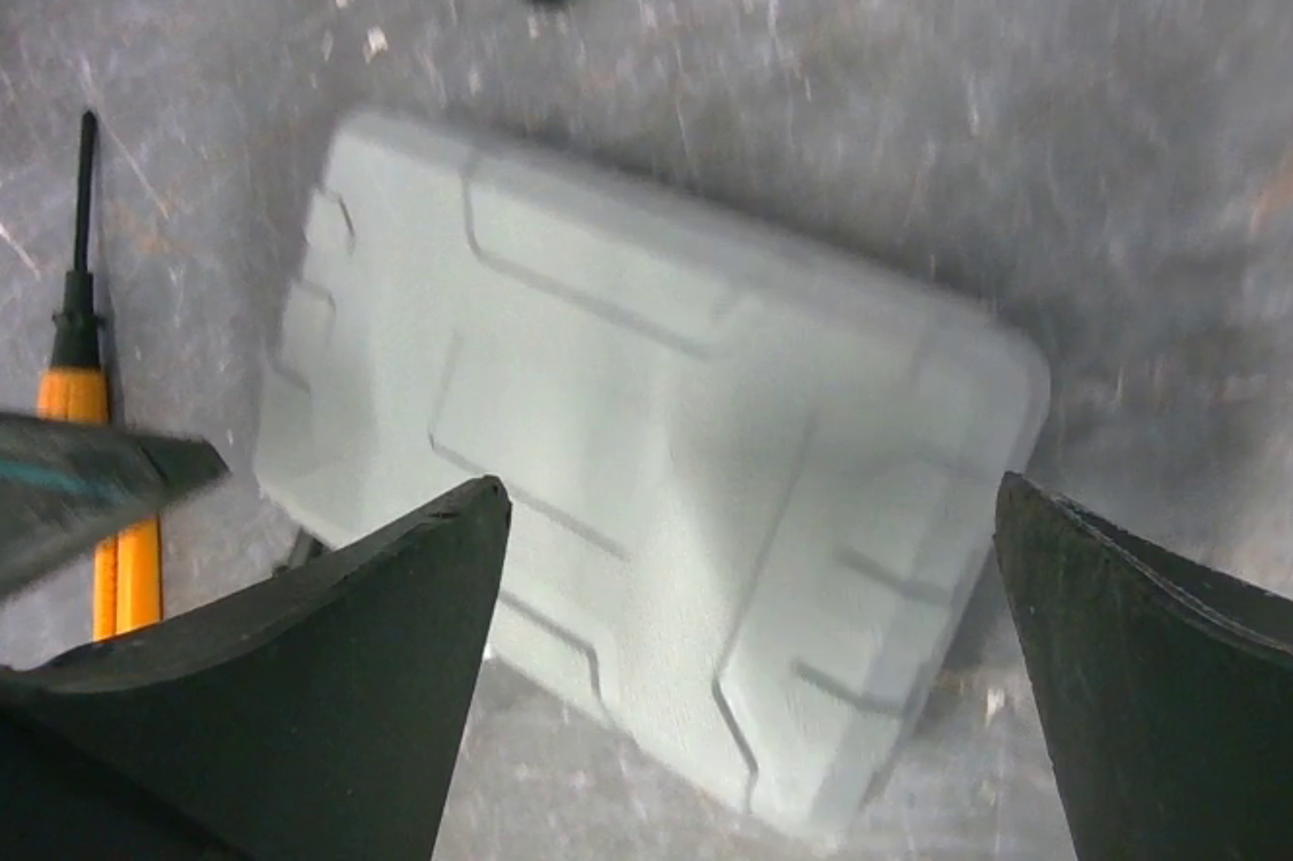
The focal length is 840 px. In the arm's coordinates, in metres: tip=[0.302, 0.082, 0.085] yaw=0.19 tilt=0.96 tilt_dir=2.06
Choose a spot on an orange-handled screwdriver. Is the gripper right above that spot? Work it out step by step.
Orange-handled screwdriver: at (127, 593)
Spot straight below the gripper: (797, 482)
Offset right in the image: about -0.291 m
Offset up in the image: about -0.056 m
Image right, in the arm's axes = (cos(yaw), sin(yaw)) = (cos(0.19), sin(0.19)) = (0.982, 0.189)
Image up, in the arm's axes = (-sin(yaw), cos(yaw)) = (-0.189, 0.982)
Move = offset right * image right + offset up * image up = -0.291 * (0.982, 0.189) + (-0.056) * (-0.189, 0.982) = (-0.275, -0.110) m
Target = tip + move = (0.302, 0.082) + (-0.275, -0.110) = (0.027, -0.028) m
Length of the move = sqrt((-0.275)^2 + (-0.110)^2) = 0.296 m
Lined up (within 0.02 m)? 0.296 >= 0.02, so no
